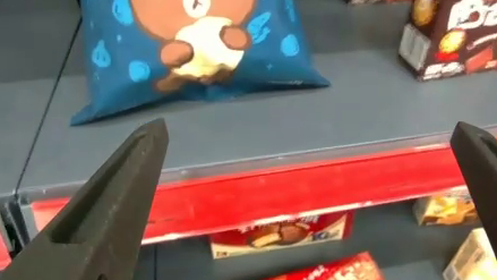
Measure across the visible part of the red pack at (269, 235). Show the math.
Physical size ≈ 25.0 cm
Edge pixels: (210, 245), (350, 223)
Size in the image = √((350 - 210)² + (245 - 223)²) = 142 px
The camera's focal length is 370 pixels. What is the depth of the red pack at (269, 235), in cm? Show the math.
Depth = focal length · physical size / size in the image = 370 · 25.0 / 142 = 65.1 cm
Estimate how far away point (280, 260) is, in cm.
65.0
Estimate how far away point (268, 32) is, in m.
0.270
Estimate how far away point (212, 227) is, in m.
0.262
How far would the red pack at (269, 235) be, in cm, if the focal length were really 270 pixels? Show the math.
Depth = focal length · physical size / size in the image = 270 · 25.0 / 142 = 47.5 cm
